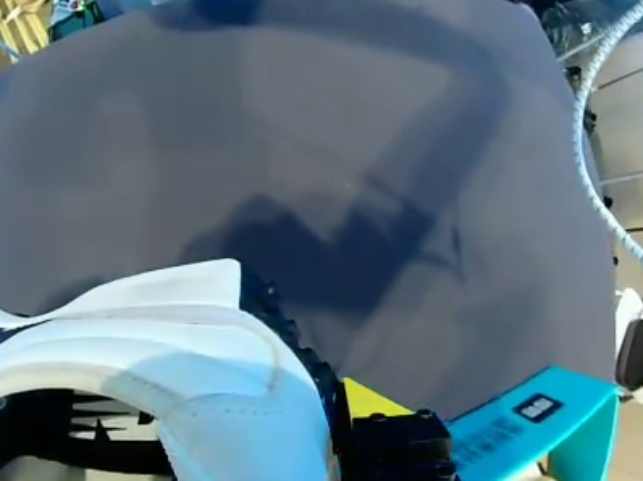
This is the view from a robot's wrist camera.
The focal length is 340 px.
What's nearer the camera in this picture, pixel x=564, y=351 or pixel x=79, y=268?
It's pixel x=79, y=268.

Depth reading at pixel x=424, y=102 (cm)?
Somewhere near 41.0 cm.

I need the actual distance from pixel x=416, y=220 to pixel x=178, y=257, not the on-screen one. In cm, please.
That's roughly 27.2 cm.

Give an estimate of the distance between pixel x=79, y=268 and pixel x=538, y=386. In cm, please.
That's roughly 61.8 cm.

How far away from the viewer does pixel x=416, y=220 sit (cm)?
That's 39.5 cm.

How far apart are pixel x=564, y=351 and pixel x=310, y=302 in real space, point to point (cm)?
Best guess: 43.6 cm.

